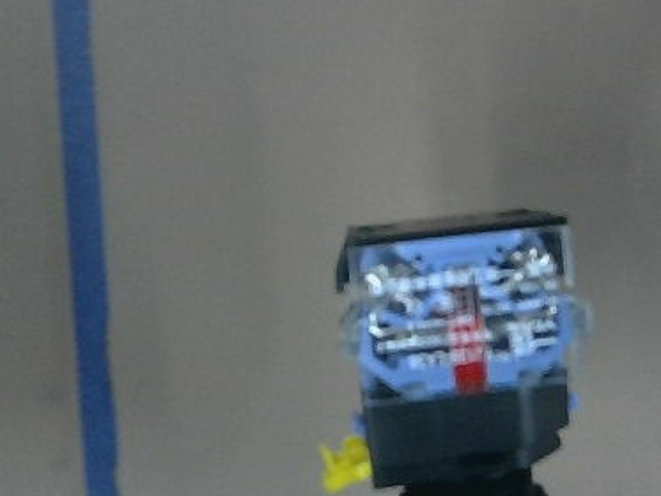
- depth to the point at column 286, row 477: 24.1 centimetres
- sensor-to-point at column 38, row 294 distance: 24.0 centimetres
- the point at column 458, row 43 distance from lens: 23.6 centimetres
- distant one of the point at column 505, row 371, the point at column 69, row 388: the point at column 69, row 388
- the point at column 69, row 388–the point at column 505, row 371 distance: 15.5 centimetres
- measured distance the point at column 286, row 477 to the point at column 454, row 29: 13.9 centimetres
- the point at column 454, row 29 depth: 23.6 centimetres
